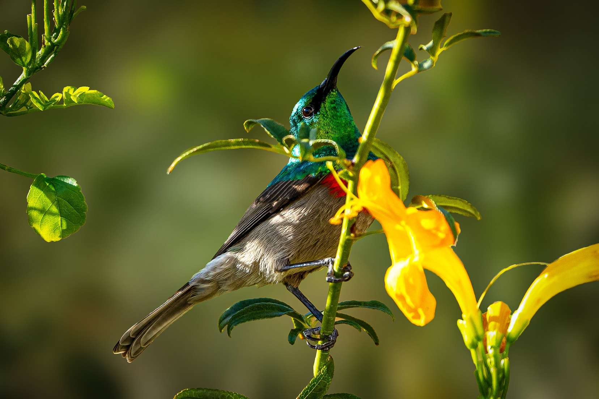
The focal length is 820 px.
Input: Tell me how far it is between the green leaf at (228, 146) and the trumpet-shaped flower at (414, 248).
Output: 0.067m.
Input: Length of the straight line joining the spot at pixel (501, 333) and the green plant stem at (352, 189)?
Output: 0.071m.
Input: Distance of the trumpet-shaped flower at (414, 248) from the lens?
Output: 0.257m.
Input: Check whether the distance from the camera to the green leaf at (228, 146) exceeds 0.2m. Answer yes or no.
Output: Yes.
Input: Tell me how far it is between the spot at pixel (530, 304) and the spot at pixel (37, 61).
Output: 0.193m.
